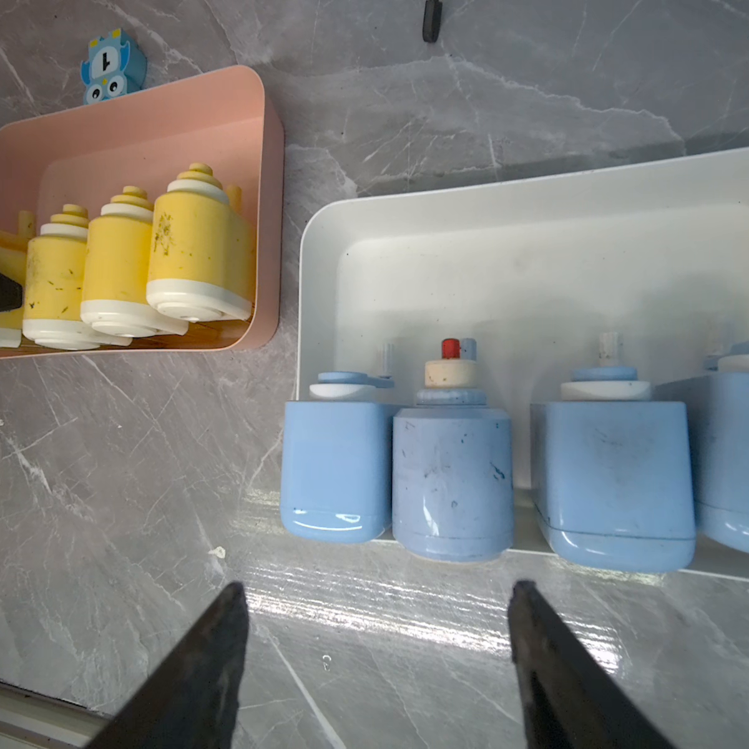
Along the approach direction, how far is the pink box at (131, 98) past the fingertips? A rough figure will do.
31 cm.
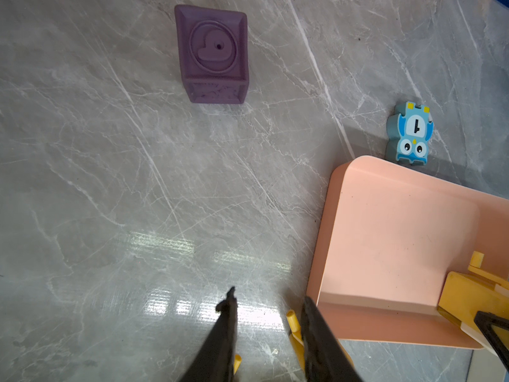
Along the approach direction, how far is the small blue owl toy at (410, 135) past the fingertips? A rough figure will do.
20 cm.
